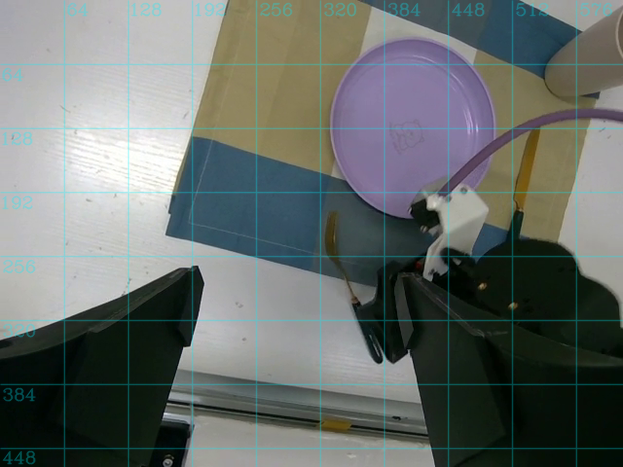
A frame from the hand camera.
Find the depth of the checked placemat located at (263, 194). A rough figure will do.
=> 42cm
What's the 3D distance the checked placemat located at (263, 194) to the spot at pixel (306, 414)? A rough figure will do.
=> 27cm
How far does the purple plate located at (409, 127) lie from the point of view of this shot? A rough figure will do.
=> 44cm
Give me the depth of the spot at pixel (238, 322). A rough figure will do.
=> 43cm
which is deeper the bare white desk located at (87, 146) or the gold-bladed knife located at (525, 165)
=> The gold-bladed knife
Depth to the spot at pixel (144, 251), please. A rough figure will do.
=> 40cm
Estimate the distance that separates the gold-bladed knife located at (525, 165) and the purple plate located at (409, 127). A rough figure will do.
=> 17cm
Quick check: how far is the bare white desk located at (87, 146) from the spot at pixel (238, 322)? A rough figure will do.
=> 24cm
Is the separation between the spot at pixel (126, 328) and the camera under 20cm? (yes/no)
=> Yes
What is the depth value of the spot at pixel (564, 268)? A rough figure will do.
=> 21cm
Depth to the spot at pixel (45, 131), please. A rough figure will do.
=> 38cm
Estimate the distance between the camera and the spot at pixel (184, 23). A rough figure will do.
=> 39cm
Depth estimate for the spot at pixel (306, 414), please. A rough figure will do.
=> 46cm
